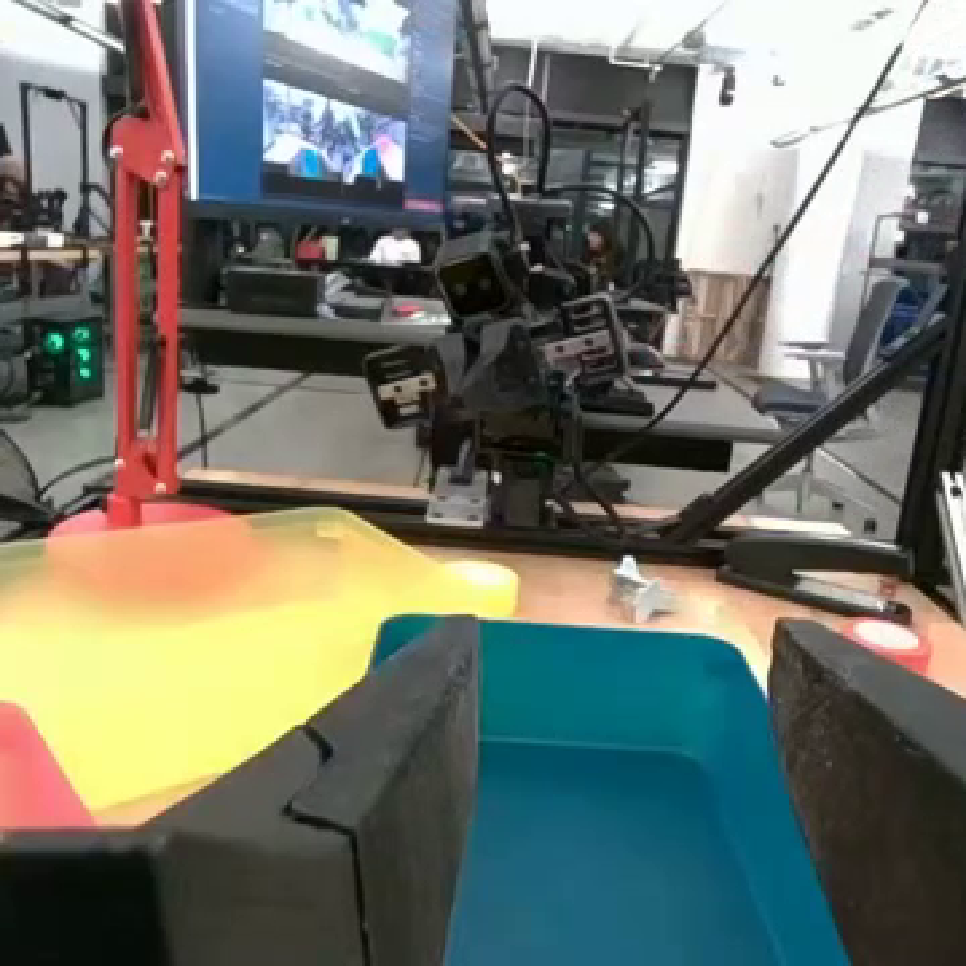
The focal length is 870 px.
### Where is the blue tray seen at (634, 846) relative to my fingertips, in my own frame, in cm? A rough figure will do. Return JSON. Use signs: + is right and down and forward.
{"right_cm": 3, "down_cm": 23, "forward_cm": 22}

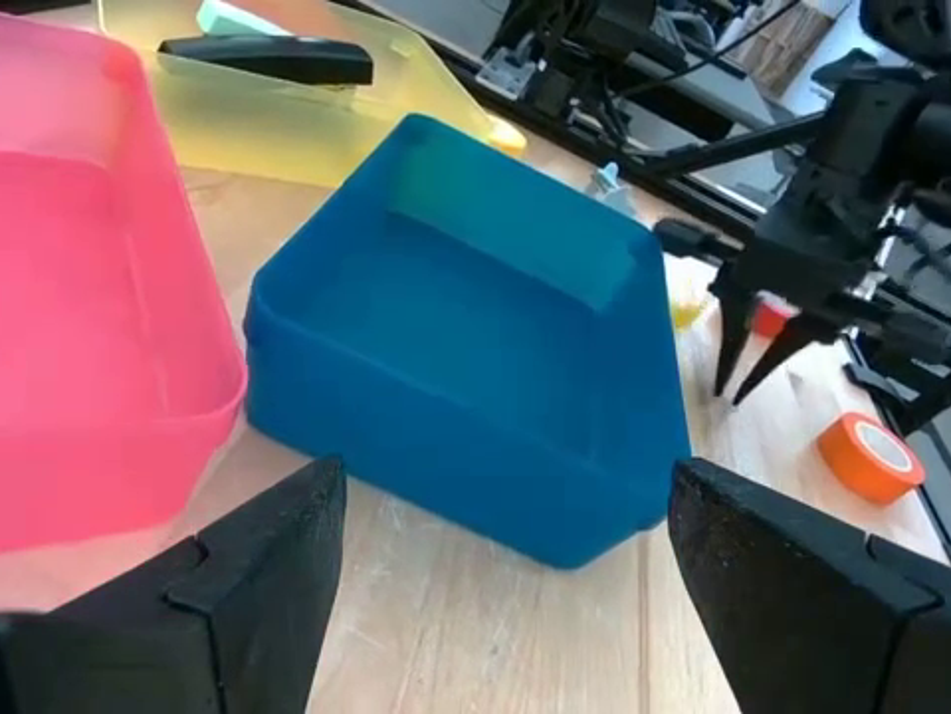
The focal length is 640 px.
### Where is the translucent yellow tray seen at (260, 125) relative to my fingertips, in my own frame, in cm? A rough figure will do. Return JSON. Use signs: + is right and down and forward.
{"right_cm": -12, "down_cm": -6, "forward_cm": 32}

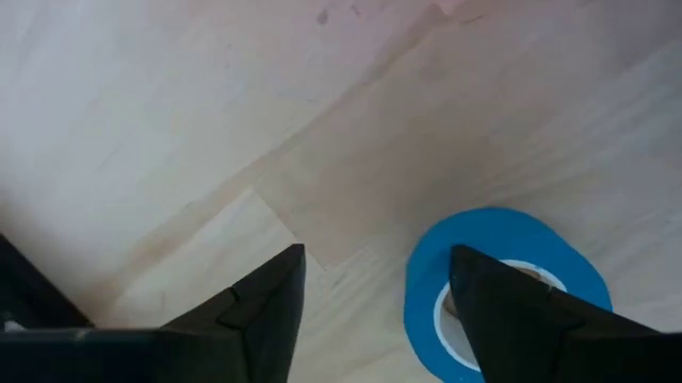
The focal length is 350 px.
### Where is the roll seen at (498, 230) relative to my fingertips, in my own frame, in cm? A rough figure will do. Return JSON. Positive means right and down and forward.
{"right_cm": 4, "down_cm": -1, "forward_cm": 0}

